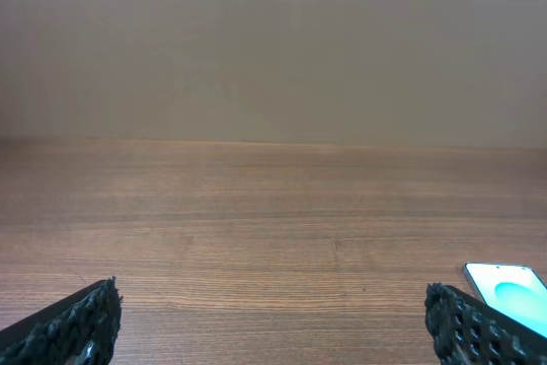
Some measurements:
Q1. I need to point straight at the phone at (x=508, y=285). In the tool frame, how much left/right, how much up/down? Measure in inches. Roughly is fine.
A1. right: 9 in; down: 6 in

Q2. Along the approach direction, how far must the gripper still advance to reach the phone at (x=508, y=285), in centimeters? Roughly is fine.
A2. ~18 cm

